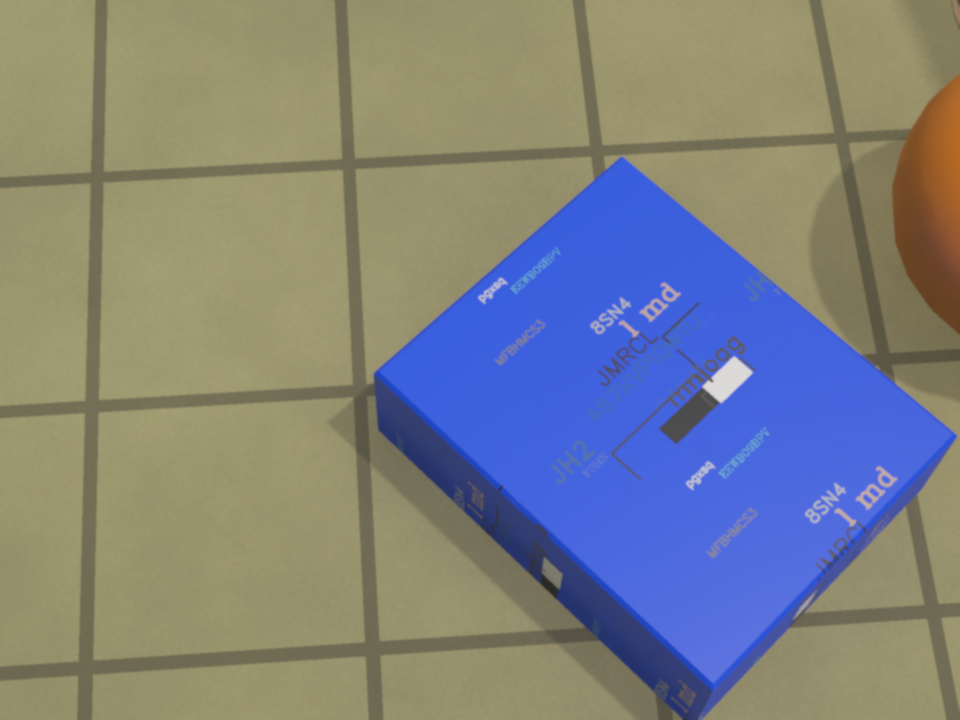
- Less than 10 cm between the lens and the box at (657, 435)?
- no
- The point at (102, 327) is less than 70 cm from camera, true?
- yes
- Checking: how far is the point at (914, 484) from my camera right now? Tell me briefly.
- About 32.8 cm from the camera.
